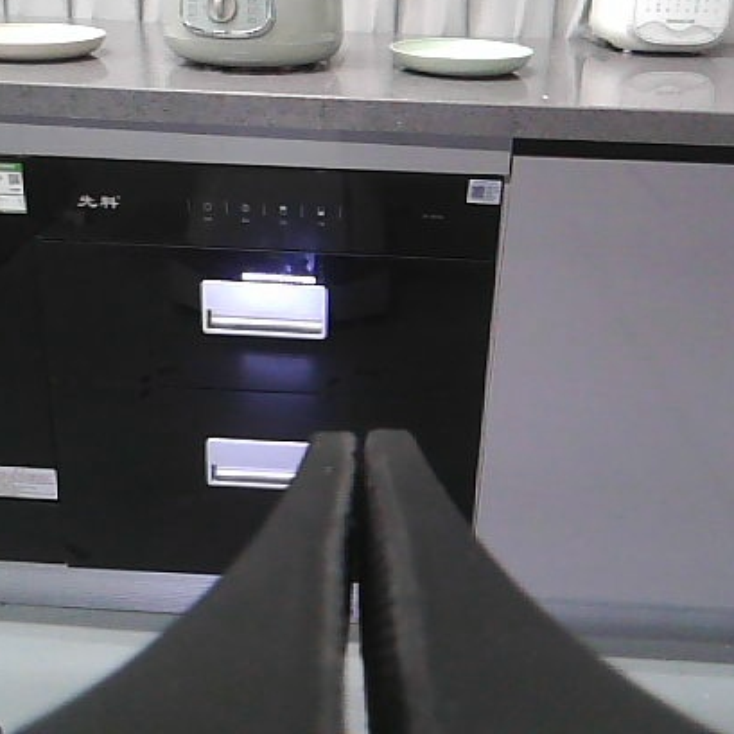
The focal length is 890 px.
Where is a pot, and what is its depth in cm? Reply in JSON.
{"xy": [230, 11], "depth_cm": 110.5}
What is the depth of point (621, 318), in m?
1.127
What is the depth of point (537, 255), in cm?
110.3
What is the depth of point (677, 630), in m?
1.328
